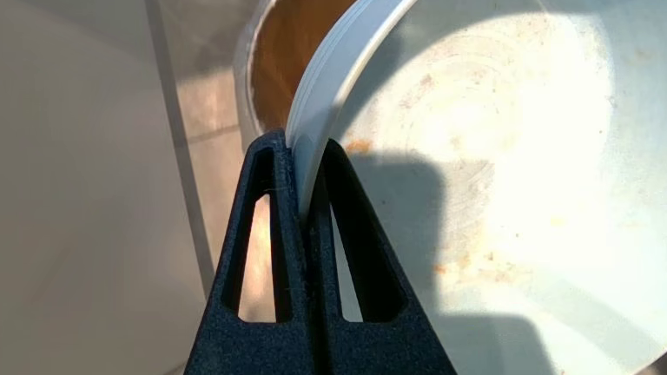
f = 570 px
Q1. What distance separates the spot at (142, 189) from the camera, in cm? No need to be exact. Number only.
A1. 52

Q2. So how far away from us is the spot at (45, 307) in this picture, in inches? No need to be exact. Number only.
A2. 13

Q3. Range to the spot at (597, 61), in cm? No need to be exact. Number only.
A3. 22

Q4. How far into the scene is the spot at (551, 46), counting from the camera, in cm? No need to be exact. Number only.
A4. 21

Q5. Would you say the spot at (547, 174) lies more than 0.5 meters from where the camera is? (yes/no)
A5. no

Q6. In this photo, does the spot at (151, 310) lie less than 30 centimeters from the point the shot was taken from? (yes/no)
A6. no

